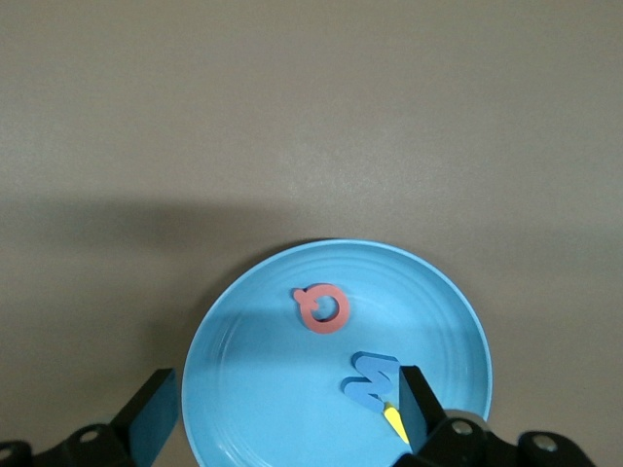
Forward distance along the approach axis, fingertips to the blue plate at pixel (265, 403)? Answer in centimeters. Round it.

about 8 cm

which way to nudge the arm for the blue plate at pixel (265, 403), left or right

left

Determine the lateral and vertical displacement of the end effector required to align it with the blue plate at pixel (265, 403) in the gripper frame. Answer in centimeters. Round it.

2 cm left, 6 cm down

